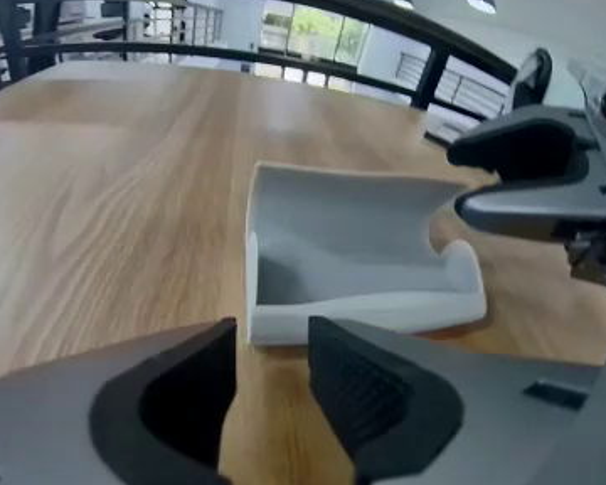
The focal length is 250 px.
(1) Which lies at a shorter distance from the camera: the spot at pixel column 68, row 113 or the spot at pixel column 184, row 310?
Solution: The spot at pixel column 184, row 310
(2) Distance of the spot at pixel column 152, row 297 relative to the spot at pixel column 73, row 329?
Solution: Around 4.8 cm
(3) camera to the spot at pixel column 73, row 329 distance pls
Solution: Around 10.6 cm
(4) distance camera the spot at pixel column 164, row 325
Solution: Around 12.7 cm
(5) Can you see whether the spot at pixel column 152, row 297 or the spot at pixel column 61, row 181 is farther from the camera?
Solution: The spot at pixel column 61, row 181
(6) For the log: distance between the spot at pixel column 164, row 325 and the spot at pixel column 184, row 310?
Solution: Around 1.4 cm
(7) So how far is the spot at pixel column 68, row 113 from the spot at pixel column 61, row 181?
Solution: Around 17.1 cm
